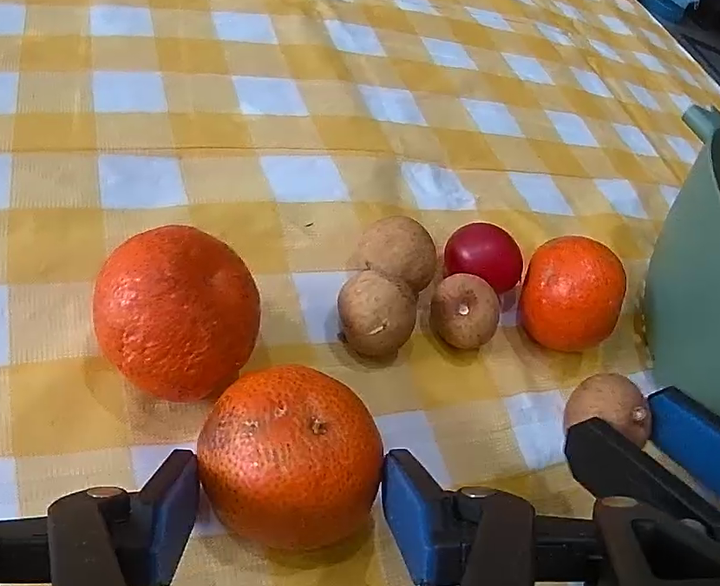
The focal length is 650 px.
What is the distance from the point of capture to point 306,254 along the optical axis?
8.85 inches

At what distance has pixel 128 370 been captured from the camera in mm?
154

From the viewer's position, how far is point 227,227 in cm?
22.0

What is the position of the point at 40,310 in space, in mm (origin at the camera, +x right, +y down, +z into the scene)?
(-94, 5, 175)

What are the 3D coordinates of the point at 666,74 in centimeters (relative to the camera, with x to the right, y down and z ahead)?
(27.1, -19.0, 49.8)

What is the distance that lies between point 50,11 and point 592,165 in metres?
0.29

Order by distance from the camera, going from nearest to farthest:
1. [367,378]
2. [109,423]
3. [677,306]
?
[109,423]
[367,378]
[677,306]

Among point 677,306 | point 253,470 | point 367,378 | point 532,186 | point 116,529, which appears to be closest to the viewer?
point 116,529

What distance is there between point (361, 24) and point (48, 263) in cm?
23.4

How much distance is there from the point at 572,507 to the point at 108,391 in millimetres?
153

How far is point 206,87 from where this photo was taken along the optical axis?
0.26 metres

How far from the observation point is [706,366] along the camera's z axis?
0.21m

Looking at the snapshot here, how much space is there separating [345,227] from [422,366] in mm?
60

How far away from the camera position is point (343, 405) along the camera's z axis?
0.14 metres

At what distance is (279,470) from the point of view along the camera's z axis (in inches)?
5.12

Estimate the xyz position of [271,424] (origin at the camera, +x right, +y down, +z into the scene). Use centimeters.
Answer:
(-1.8, 2.8, 13.5)

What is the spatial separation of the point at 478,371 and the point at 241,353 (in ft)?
0.31

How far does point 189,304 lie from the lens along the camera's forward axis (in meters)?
0.15

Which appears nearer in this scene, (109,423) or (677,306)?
(109,423)

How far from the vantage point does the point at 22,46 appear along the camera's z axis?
241 mm

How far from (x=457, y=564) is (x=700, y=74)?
619 mm

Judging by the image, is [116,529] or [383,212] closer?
[116,529]

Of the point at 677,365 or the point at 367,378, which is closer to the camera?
the point at 367,378
